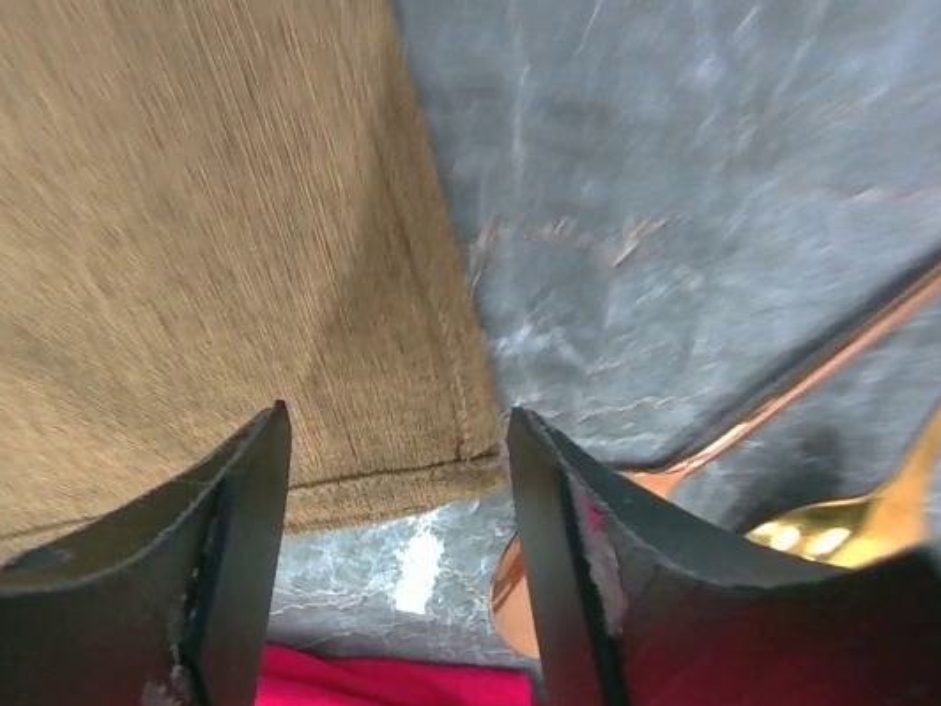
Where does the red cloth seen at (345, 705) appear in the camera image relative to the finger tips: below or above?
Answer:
Below.
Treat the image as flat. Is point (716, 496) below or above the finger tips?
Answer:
Below.
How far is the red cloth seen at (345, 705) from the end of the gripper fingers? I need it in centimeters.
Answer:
~10.0 centimeters.
